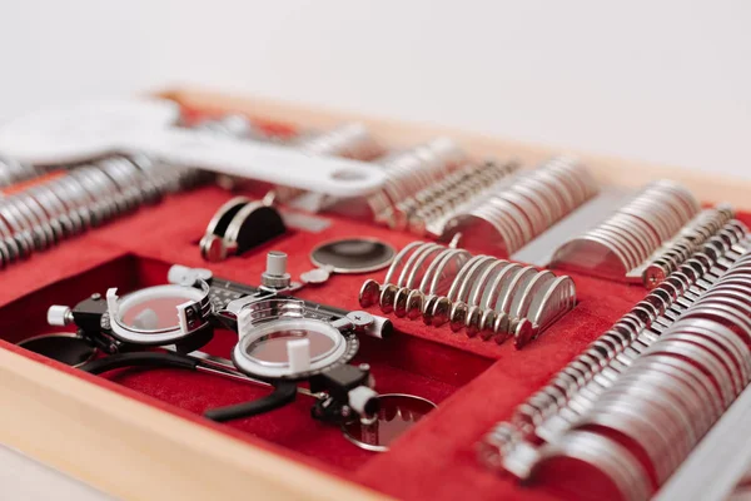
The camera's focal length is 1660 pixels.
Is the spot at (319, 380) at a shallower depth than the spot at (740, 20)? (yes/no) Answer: Yes
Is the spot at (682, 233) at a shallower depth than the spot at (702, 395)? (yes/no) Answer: No
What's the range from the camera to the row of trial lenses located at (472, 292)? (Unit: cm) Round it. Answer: 69
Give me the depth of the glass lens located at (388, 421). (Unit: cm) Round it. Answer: 66
